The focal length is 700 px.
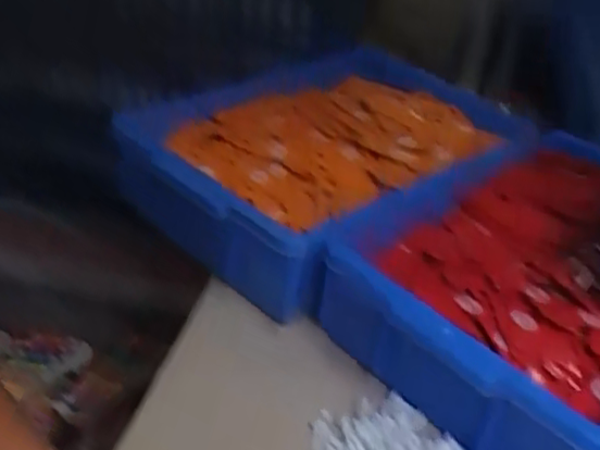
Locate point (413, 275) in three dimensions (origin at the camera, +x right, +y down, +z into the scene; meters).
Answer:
(0.090, 0.040, 0.559)

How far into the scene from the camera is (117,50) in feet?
3.56

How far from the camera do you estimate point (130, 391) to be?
3.721 ft

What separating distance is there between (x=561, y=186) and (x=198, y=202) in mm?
322

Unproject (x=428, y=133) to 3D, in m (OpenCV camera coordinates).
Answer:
(0.124, -0.088, 0.676)

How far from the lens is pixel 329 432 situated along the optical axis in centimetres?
49.8

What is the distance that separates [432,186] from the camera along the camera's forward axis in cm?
61.9

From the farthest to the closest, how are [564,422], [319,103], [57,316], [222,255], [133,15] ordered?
[57,316]
[133,15]
[319,103]
[222,255]
[564,422]

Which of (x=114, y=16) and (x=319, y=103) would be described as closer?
(x=319, y=103)

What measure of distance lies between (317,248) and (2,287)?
835 millimetres

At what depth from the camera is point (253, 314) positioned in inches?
23.05

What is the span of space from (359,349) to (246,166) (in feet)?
0.68

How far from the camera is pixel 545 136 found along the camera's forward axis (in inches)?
26.97

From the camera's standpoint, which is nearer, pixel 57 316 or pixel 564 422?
pixel 564 422

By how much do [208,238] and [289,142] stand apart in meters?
0.15

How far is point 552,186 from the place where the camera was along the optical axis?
63.0cm

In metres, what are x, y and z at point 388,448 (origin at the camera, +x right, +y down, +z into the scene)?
(0.061, 0.153, 0.480)

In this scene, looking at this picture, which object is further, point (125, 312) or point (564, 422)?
point (125, 312)

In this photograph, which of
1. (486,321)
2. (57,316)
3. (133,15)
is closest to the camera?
(486,321)

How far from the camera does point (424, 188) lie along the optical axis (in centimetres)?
61.0

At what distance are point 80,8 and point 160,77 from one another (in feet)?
0.65

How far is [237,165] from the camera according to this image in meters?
0.65

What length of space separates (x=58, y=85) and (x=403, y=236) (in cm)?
75.4
